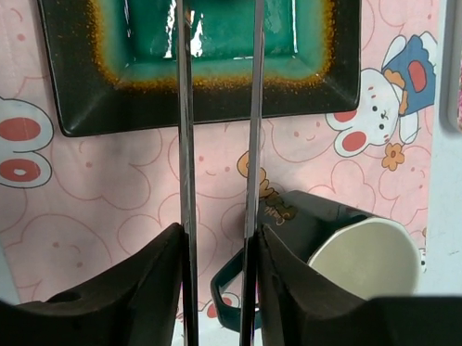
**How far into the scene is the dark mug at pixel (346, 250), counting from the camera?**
The dark mug at pixel (346, 250) sits about 0.204 meters away.

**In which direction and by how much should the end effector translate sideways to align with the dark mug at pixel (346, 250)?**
Should be 0.069 meters to the right.

